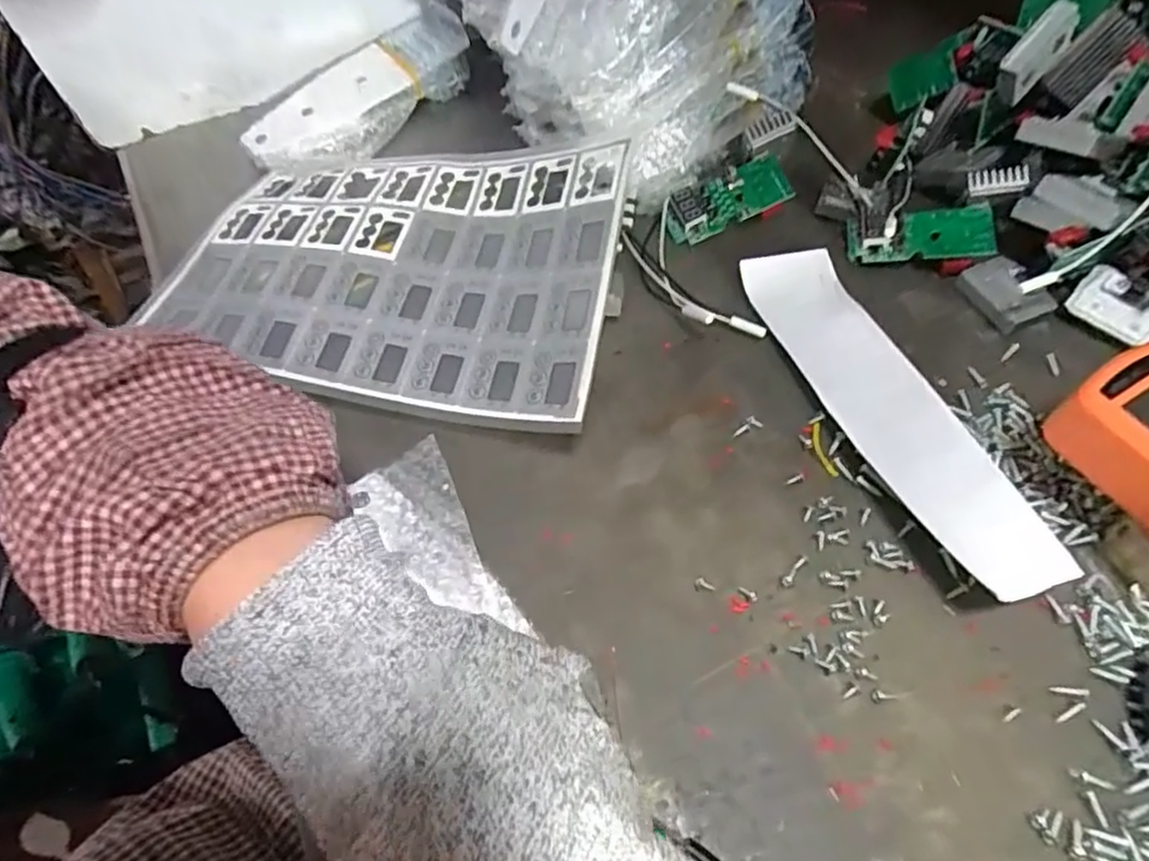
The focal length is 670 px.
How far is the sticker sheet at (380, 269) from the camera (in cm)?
38.4
